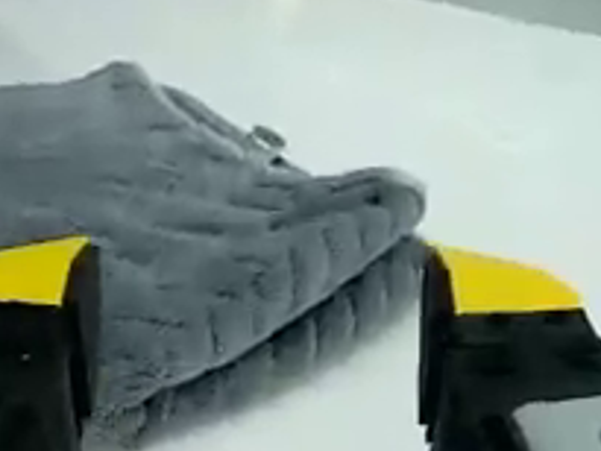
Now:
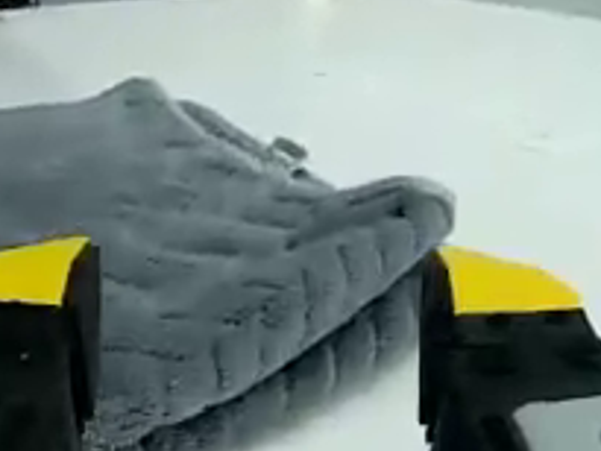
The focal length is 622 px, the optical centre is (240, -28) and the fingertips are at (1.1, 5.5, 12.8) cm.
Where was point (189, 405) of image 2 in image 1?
[188, 369]
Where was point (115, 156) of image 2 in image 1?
[102, 137]
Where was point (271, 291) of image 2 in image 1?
[261, 267]
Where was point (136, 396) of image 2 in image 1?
[140, 360]
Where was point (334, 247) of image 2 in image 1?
[318, 229]
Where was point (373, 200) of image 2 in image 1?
[352, 188]
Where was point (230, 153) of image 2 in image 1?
[212, 139]
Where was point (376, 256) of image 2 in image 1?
[355, 239]
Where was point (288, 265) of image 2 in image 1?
[274, 244]
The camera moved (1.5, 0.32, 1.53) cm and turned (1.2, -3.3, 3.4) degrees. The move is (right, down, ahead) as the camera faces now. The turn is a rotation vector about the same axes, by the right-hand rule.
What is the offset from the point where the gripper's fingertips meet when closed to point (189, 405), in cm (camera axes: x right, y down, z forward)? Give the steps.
Match in image 1: (188, 369)
Lens distortion: too large to triangulate
Depth by eye ≈ 14.3 cm
Right of the camera ≈ -1.4 cm
Down from the camera ≈ 12.2 cm
Offset = (right, down, depth) − fingertips = (-1.4, 12.2, 14.3) − (1.1, 5.5, 12.8) = (-2.5, 6.7, 1.5) cm
Is that point where the fingertips would close? no
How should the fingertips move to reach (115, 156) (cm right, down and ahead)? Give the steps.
Match in image 1: (102, 137)
Lens distortion: small
With the camera's turn undone = (102, 137) rotated by (-1.2, 3.3, -3.4) degrees = (149, 156)
Parallax in x = 149 − 115 = 34 px
Pixels from centre = 149 − 240 = -91 px
Depth = (focal length × move right − pixels from centre × move ahead) ÷ parallax = (622 × 1.5 − (-91) × 1.53) ÷ 34 = (933 − (-139.23)) ÷ 34 = 1072.23 ÷ 34 = 31.5 cm
Right of the camera ≈ -6.6 cm
Down from the camera ≈ 9.8 cm
Offset = (right, down, depth) − fingertips = (-6.6, 9.8, 31.5) − (1.1, 5.5, 12.8) = (-7.7, 4.3, 18.7) cm
Is that point where the fingertips would close? no
